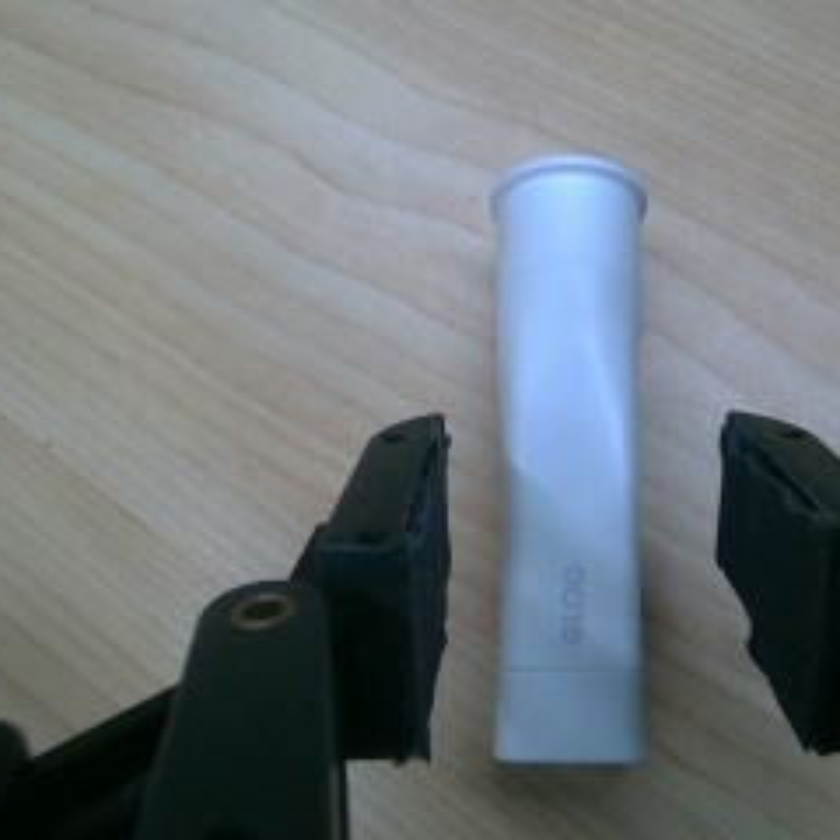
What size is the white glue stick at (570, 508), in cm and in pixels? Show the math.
Physical size: about 8.9 cm
Edge pixels: (570, 155), (570, 761)
Apparent size = 761 - 155 = 606 px
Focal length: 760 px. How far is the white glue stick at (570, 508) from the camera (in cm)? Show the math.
Depth = focal length * physical size / apparent size = 760 * 8.9 / 606 = 11.2 cm
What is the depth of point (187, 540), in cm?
12.5
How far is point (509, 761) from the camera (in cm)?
9.9
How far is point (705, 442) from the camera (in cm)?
13.3
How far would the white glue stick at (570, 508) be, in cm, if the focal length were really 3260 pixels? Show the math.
Depth = focal length * physical size / apparent size = 3260 * 8.9 / 606 = 47.9 cm
